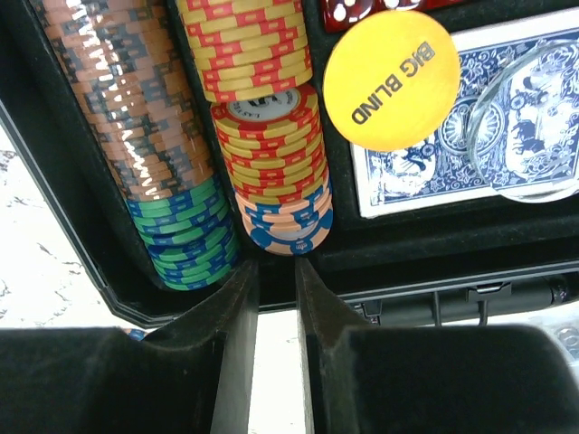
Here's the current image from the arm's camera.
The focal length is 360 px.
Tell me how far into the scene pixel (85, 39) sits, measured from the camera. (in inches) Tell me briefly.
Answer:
The z-distance from the camera to pixel (85, 39) is 4.2 in.
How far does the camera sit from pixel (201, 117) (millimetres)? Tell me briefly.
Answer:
The distance between the lens and pixel (201, 117) is 136 mm.
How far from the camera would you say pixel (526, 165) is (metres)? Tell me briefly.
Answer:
Looking through the camera, pixel (526, 165) is about 0.136 m away.
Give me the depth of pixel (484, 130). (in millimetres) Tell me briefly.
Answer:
In this image, the depth of pixel (484, 130) is roughly 131 mm.
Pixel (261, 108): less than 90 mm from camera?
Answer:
No.
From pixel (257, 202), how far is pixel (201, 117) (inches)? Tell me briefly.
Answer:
The distance from pixel (257, 202) to pixel (201, 117) is 1.5 in.
